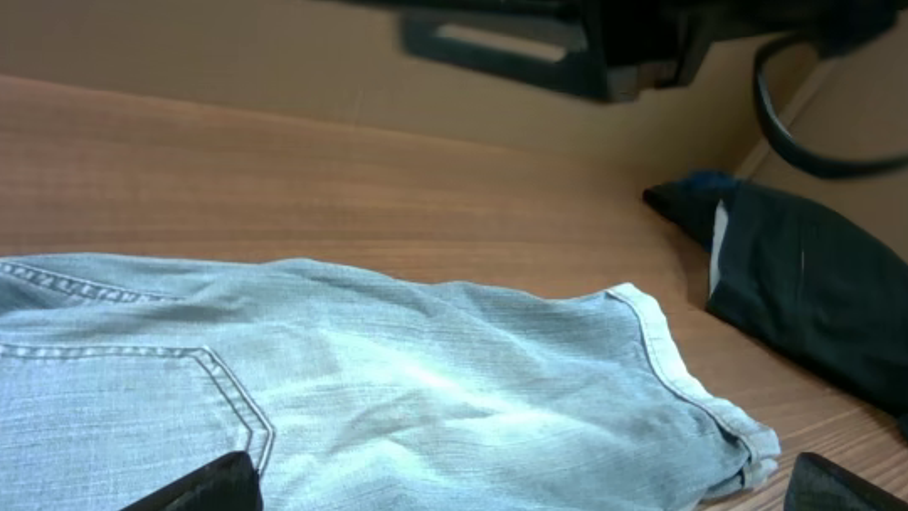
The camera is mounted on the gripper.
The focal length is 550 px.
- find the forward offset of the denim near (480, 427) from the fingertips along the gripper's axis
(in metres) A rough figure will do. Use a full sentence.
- The along-axis distance from the fingertips to the denim near (480, 427) works out to 0.18 meters.
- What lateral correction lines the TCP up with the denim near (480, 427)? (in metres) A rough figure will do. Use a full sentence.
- The off-center distance of the denim near (480, 427) from the gripper centerline is 0.03 meters left.
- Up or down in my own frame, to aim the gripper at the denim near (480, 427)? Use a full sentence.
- In the gripper's frame, pointing straight at the denim near (480, 427) requires the gripper to move down.
